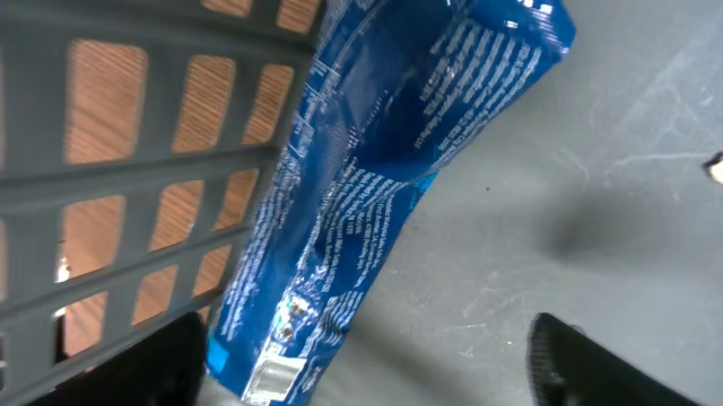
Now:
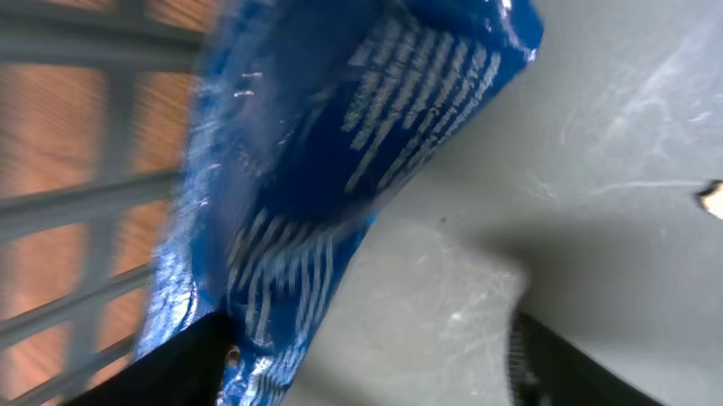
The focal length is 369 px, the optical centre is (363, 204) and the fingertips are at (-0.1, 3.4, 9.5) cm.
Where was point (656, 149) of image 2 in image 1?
[670, 127]
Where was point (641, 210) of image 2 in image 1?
[657, 178]
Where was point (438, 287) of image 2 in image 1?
[481, 248]
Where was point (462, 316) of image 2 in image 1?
[501, 273]
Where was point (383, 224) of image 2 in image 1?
[436, 194]
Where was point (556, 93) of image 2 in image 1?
[586, 82]
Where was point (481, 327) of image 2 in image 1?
[518, 283]
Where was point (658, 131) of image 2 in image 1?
[671, 112]
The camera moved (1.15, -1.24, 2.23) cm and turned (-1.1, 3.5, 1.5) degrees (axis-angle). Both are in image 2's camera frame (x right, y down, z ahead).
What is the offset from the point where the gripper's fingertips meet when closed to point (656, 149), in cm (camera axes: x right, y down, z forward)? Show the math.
In image 1: (670, 127)
Lens distortion: small
Corrected for the turn = (670, 127) rotated by (1.1, -3.5, -1.5) degrees = (633, 116)
Shift in y = 116 - 149 = -33 px
Pixels from centre = 116 - 204 = -88 px
Depth = (focal length × move down - pixels from centre × move ahead) / shift = (369 × (-1.24) - (-88) × 2.23) / (-33) = (-457.56 - (-196.24)) / (-33) = -261.32 / (-33) = 7.9 cm
Right of the camera = (x - centre x) × depth / focal length = (656 - 363) × 7.9 / 369 = 6.3 cm
Down from the camera = (y - centre y) × depth / focal length = (149 - 204) × 7.9 / 369 = -1.2 cm
From the fingertips = (right, down, depth) - fingertips = (6.3, -1.2, 7.9) - (-0.1, 3.4, 9.5) = (6.4, -4.6, -1.6) cm
Between the fingers? no
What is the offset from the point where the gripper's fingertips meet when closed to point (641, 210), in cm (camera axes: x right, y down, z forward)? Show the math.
In image 1: (657, 178)
Lens distortion: small
Corrected for the turn = (657, 178) rotated by (1.1, -3.5, -1.5) degrees = (621, 165)
Shift in y = 165 - 210 = -45 px
Pixels from centre = 165 - 204 = -39 px
Depth = (focal length × move down - pixels from centre × move ahead) / shift = (369 × (-1.24) - (-39) × 2.23) / (-45) = (-457.56 - (-86.97)) / (-45) = -370.59 / (-45) = 8.2 cm
Right of the camera = (x - centre x) × depth / focal length = (641 - 363) × 8.2 / 369 = 6.2 cm
Down from the camera = (y - centre y) × depth / focal length = (210 - 204) × 8.2 / 369 = 0.1 cm
From the fingertips = (right, down, depth) - fingertips = (6.2, 0.1, 8.2) - (-0.1, 3.4, 9.5) = (6.3, -3.3, -1.3) cm
Between the fingers? no
